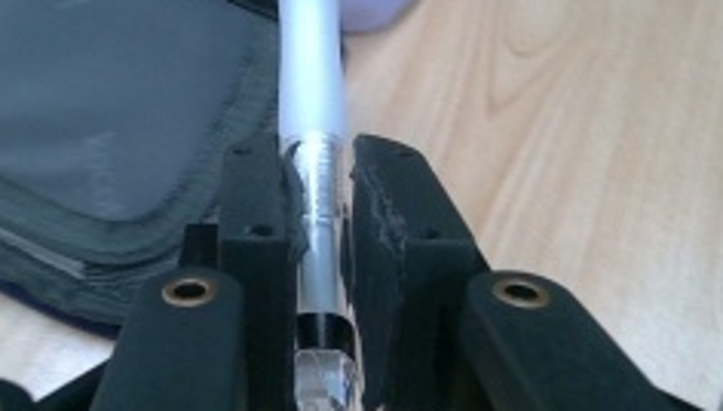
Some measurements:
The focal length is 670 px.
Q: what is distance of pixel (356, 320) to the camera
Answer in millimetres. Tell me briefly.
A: The camera sees pixel (356, 320) at a depth of 101mm.
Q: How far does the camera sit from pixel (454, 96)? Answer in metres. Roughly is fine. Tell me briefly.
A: In camera coordinates, pixel (454, 96) has a depth of 0.23m.
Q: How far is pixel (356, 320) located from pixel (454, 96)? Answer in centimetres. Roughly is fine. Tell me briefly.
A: Measured point to point, pixel (356, 320) and pixel (454, 96) are 14cm apart.
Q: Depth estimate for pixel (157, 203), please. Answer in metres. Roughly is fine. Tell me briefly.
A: Pixel (157, 203) appears at a camera distance of 0.16m.
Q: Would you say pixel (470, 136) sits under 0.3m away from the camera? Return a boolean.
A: True
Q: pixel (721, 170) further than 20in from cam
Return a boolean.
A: False
